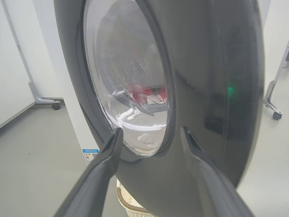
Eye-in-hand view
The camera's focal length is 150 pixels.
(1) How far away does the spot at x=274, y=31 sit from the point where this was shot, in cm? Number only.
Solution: 84.3
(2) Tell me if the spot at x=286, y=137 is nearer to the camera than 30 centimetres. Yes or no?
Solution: No
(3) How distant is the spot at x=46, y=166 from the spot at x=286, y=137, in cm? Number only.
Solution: 127.9
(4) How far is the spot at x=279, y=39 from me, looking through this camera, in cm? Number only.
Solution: 86.1
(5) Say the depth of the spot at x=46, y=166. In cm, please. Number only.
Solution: 67.7
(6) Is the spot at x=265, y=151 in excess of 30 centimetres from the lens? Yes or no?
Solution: Yes
